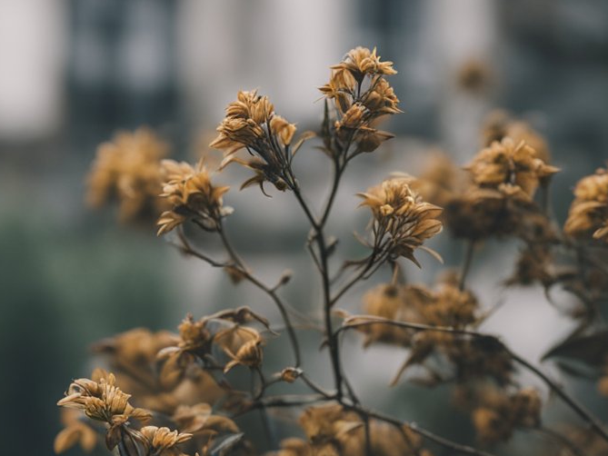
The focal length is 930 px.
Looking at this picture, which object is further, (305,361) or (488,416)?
(305,361)

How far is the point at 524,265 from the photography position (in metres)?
0.96

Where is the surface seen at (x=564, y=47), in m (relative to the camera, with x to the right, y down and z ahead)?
(0.74, -0.51, 2.76)

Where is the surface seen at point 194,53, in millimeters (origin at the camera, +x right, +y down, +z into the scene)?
(-638, -1021, 5456)

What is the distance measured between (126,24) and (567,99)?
3298 millimetres

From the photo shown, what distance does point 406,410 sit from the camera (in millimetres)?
2200

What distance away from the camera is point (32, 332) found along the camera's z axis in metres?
2.74

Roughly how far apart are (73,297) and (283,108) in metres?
2.61

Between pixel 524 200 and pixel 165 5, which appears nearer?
pixel 524 200

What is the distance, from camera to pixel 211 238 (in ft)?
10.2

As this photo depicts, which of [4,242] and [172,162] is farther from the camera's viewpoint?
[4,242]

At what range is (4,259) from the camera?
2882 mm

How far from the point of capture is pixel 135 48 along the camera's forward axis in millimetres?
5489

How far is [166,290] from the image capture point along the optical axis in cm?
306

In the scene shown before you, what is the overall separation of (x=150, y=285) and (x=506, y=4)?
1.98m

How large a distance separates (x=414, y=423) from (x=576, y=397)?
105 cm

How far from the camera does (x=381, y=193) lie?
0.81 metres

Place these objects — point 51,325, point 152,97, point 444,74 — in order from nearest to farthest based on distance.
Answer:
point 51,325
point 444,74
point 152,97

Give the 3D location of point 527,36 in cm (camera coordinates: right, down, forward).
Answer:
(74, -64, 321)

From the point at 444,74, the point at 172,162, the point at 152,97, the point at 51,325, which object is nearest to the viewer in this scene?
the point at 172,162

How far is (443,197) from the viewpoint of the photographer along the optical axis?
3.37 ft

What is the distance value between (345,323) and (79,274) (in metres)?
2.39

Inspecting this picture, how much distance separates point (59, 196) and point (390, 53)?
2.11 metres
